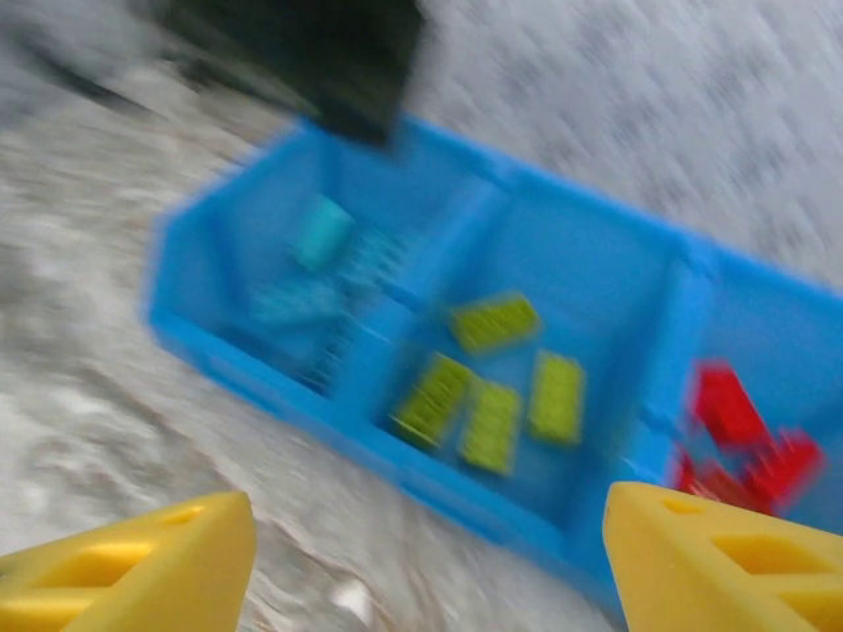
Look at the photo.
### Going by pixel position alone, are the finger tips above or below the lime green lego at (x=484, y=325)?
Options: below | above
below

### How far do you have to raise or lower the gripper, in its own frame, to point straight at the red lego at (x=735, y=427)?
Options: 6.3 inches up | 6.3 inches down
6.3 inches down

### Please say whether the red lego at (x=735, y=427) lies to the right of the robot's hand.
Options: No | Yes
Yes

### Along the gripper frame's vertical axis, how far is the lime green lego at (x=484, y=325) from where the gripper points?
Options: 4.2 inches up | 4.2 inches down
4.2 inches down

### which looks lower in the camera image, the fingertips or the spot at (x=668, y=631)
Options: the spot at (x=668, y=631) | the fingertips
the spot at (x=668, y=631)

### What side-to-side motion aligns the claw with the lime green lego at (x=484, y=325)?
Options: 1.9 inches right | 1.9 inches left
1.9 inches right

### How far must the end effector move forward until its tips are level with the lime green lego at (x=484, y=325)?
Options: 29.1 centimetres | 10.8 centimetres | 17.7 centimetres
29.1 centimetres

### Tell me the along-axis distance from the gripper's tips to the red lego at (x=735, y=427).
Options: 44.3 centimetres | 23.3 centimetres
23.3 centimetres

